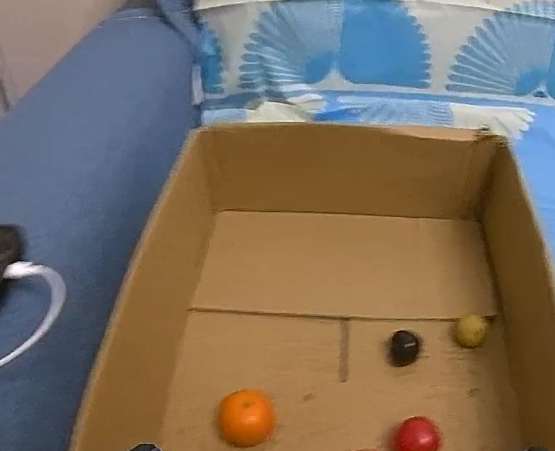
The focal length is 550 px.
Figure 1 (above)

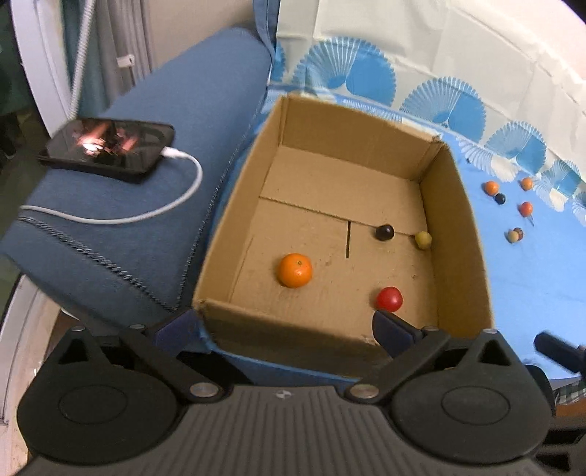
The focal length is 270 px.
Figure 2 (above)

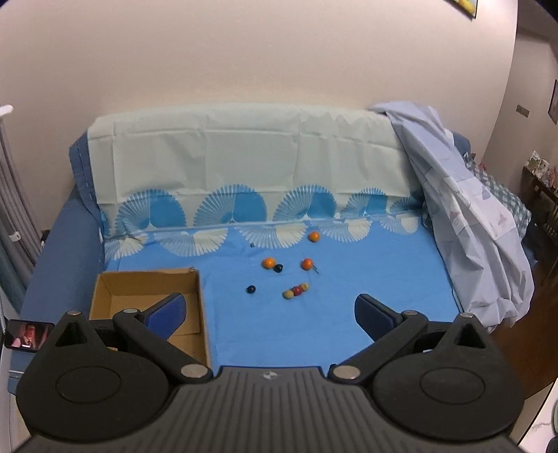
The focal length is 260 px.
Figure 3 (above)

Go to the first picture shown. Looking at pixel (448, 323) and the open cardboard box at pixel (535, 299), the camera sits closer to the open cardboard box at pixel (535, 299).
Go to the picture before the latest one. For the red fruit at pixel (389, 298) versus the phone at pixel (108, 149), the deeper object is the red fruit.
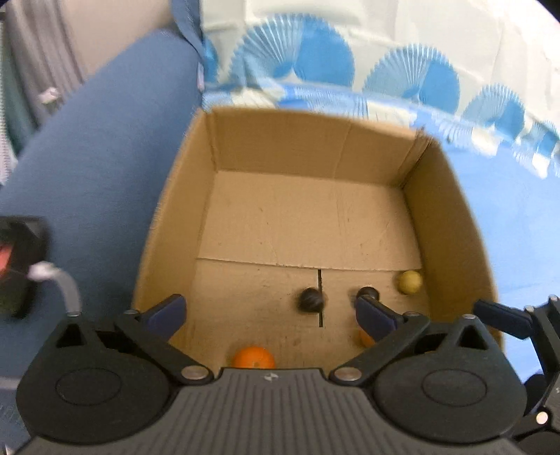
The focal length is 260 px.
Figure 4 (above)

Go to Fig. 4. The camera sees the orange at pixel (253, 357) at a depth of 196 millimeters.
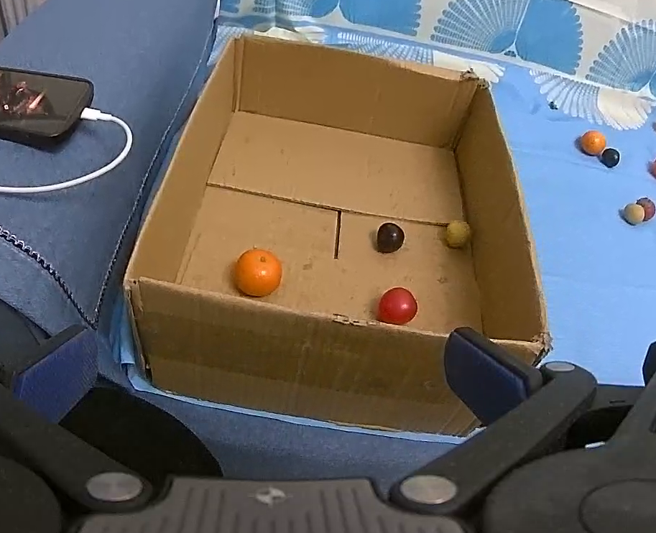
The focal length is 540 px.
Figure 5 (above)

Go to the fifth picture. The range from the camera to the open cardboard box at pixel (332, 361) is 346 millimeters.
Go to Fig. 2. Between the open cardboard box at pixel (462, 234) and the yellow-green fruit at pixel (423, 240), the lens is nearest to the open cardboard box.
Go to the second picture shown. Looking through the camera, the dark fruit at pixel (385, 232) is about 356 millimeters away.
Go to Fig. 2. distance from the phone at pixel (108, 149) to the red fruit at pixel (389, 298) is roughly 337 millimeters
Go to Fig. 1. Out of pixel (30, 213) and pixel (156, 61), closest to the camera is pixel (30, 213).
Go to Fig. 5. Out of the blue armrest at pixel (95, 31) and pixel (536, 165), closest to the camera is the blue armrest at pixel (95, 31).
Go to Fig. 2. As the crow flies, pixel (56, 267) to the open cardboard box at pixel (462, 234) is 429 millimeters.
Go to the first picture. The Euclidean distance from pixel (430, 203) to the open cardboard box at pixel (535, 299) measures 181 millimeters.
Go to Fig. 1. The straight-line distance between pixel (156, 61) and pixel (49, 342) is 405 millimeters.
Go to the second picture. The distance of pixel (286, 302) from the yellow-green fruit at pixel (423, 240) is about 215 millimeters.
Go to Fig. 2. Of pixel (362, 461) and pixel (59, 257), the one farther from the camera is pixel (59, 257).
